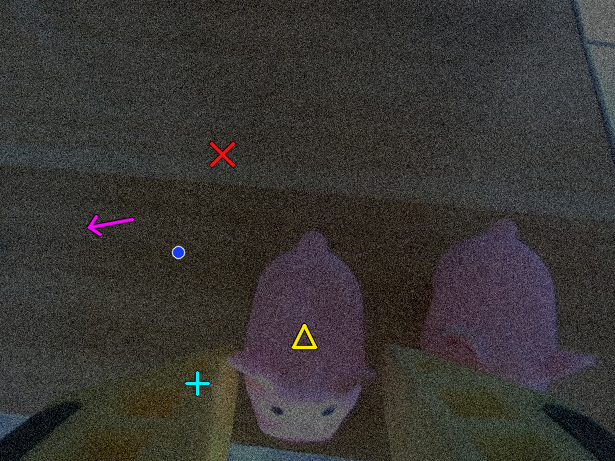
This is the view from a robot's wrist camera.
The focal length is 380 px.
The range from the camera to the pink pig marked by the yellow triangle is 8 cm.
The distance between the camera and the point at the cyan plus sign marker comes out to 7 cm.
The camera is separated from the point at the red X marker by 14 cm.
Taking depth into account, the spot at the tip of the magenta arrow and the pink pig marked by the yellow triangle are 9 cm apart.
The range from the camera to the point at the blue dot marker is 12 cm.
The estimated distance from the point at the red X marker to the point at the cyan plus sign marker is 9 cm.
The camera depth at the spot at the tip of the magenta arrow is 13 cm.
